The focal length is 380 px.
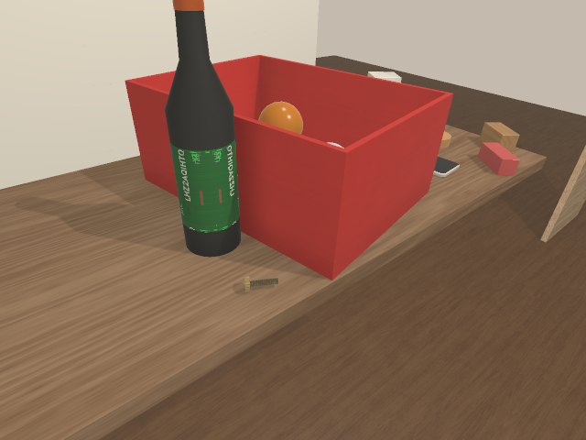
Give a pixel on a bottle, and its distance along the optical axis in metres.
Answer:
[202,140], 0.417 metres

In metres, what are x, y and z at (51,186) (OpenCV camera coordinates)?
(-0.409, -0.057, 0.649)

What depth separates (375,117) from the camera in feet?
2.189

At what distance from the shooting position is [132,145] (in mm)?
1002

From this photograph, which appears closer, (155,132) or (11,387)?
(11,387)

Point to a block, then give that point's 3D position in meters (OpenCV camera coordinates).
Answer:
[498,159], at (0.391, -0.116, 0.729)

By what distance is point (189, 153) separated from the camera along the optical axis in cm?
42.6

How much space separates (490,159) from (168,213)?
2.013 feet

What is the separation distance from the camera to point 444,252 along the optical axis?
205.4 centimetres

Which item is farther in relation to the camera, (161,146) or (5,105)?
(5,105)

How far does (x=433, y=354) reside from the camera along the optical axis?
1.507 m

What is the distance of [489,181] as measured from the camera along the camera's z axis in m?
0.710

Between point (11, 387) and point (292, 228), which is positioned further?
point (292, 228)

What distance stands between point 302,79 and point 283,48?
504 mm

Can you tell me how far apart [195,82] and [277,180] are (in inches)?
5.56

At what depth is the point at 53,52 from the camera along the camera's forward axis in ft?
2.651

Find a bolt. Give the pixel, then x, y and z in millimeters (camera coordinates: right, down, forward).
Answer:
[258,282], at (-40, 74, 451)

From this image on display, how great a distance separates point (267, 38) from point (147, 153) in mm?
659

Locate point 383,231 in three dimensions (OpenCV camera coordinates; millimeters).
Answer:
(131, 17, 558)

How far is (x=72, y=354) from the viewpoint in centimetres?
37.5
